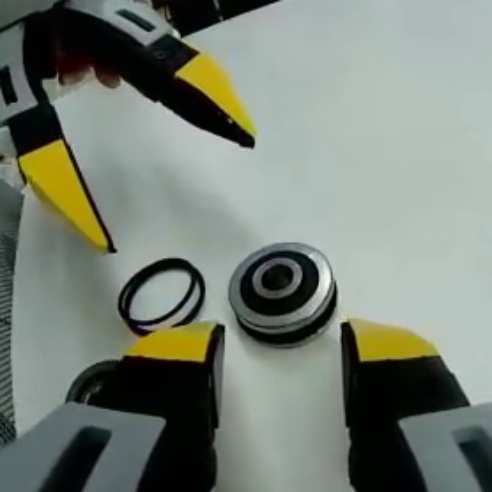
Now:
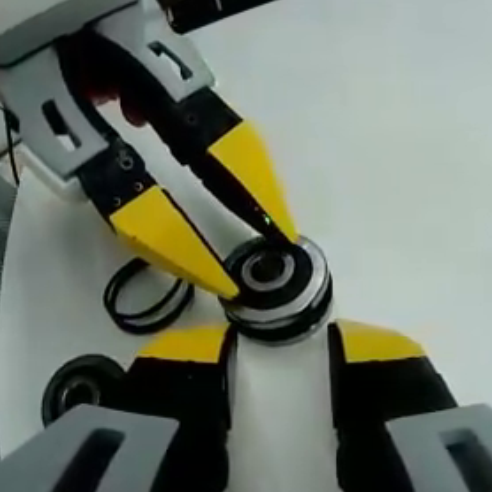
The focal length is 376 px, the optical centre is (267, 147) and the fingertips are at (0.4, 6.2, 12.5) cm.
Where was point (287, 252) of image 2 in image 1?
[295, 261]
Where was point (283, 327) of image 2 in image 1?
[290, 331]
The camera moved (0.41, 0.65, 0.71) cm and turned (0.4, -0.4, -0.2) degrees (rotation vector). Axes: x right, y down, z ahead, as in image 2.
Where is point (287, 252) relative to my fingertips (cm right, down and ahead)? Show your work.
Match in image 1: (295, 261)
Lens distortion: too large to triangulate
Estimated depth ≈ 13.3 cm
Right of the camera = (x − centre x) × depth / focal length = (287 − 267) × 13.3 / 376 = 0.7 cm
Down from the camera = (y − centre y) × depth / focal length = (252 − 147) × 13.3 / 376 = 3.7 cm
From the fingertips = (right, down, depth) − fingertips = (0.7, 3.7, 13.3) − (0.4, 6.2, 12.5) = (0.3, -2.5, 0.8) cm
If I closed now, would that point be between the fingertips? no
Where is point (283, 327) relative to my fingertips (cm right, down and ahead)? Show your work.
Match in image 1: (290, 331)
Lens distortion: too large to triangulate
Estimated depth ≈ 11.7 cm
Right of the camera ≈ 0.6 cm
Down from the camera ≈ 6.1 cm
From the fingertips = (right, down, depth) − fingertips = (0.6, 6.1, 11.7) − (0.4, 6.2, 12.5) = (0.2, -0.1, -0.8) cm
If I closed now, would that point be between the fingertips? yes
